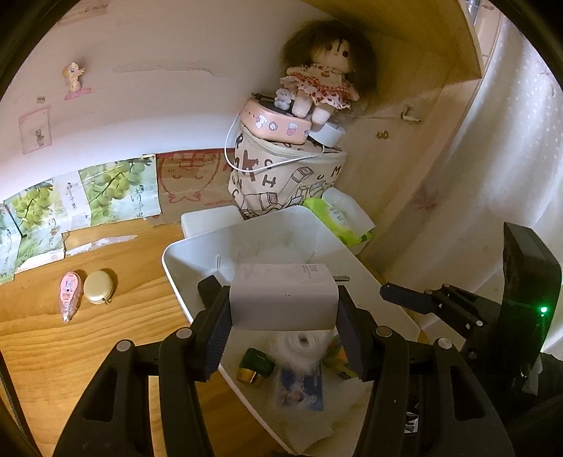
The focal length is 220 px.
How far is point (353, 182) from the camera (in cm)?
41.8
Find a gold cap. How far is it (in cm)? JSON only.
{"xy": [98, 284], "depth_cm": 22.1}
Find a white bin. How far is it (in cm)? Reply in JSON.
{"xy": [290, 235], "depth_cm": 39.7}
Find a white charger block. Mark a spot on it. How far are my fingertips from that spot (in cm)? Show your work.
Where the fingertips would meet: at (281, 291), depth ~ 13.1 cm
White charger block: at (288, 295), depth ~ 9.6 cm
Forward = object depth - fingertip depth = 9.6 - 13.1 = -3.5 cm
Right of the fingertips ~ 0.3 cm
Down from the fingertips ~ -0.7 cm
Distance = sqrt(forward**2 + right**2 + down**2) = sqrt((-3.5)**2 + 0.3**2 + (-0.7)**2) = 3.6 cm
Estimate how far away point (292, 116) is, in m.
0.317
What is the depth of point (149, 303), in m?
0.252
